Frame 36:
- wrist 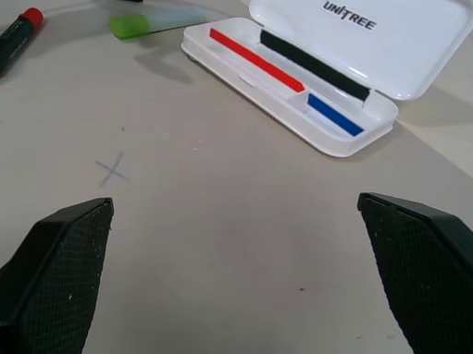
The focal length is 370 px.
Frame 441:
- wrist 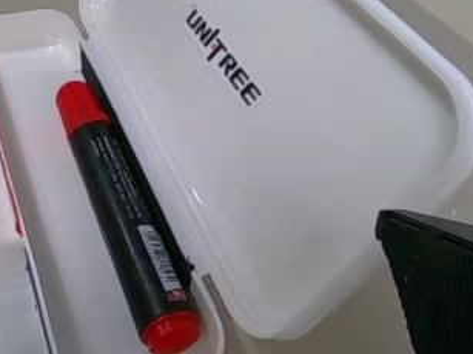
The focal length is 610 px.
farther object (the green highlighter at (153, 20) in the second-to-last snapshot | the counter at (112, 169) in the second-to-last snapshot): green highlighter
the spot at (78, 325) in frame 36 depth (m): 0.073
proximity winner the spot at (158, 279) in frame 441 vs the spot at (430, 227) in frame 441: spot at (430, 227) in frame 441
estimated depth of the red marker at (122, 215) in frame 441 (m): 0.194
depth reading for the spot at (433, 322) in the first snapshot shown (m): 0.072
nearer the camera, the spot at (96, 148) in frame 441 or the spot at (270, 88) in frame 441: spot at (270, 88) in frame 441
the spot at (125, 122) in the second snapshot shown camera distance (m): 0.228
